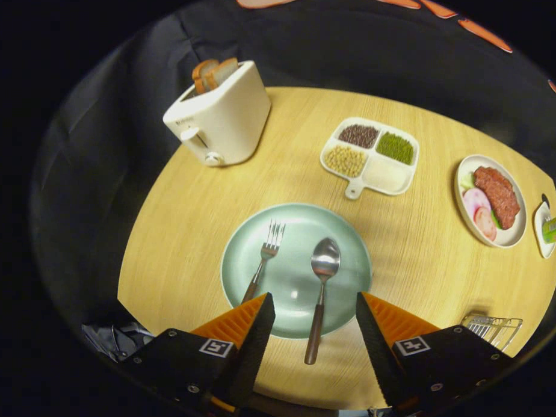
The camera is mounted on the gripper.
(1) What's the depth of point column 312, row 82 in this frame? No need to be exact. Don't use digits.
Solution: fifty-six centimetres
(2) Distance from camera to point column 385, row 147: does it exceed 50 centimetres? (yes/no)
Solution: no
(3) How far from the camera would you say point column 485, row 207 is? No need to be exact. Don't use digits.
Solution: twenty centimetres
(4) Estimate how far point column 327, row 230 lies from point column 385, row 147 in the physical scene. No need to be exact. Don't use digits.
Solution: twenty-one centimetres
(5) Depth-wise, which is further back, point column 195, row 118 or point column 262, row 162?
Solution: point column 262, row 162
(6) i need the depth for point column 445, row 234
No need to be exact. Don't use digits.
Solution: twenty-three centimetres
